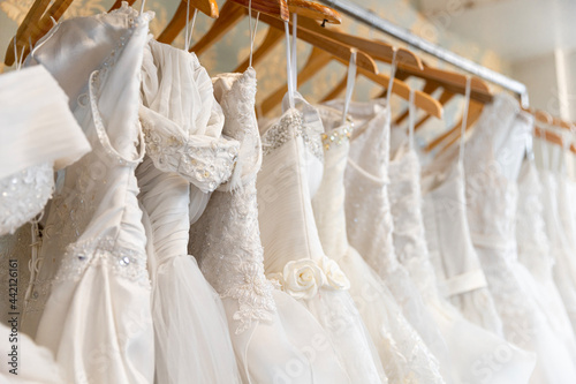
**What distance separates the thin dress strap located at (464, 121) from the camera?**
2.4 meters

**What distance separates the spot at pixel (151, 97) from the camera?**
1.6 meters

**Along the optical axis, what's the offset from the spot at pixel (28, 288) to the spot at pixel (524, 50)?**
1.8 meters

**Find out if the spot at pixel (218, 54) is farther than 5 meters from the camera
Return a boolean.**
False

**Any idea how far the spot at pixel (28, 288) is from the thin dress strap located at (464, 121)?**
1.3 meters

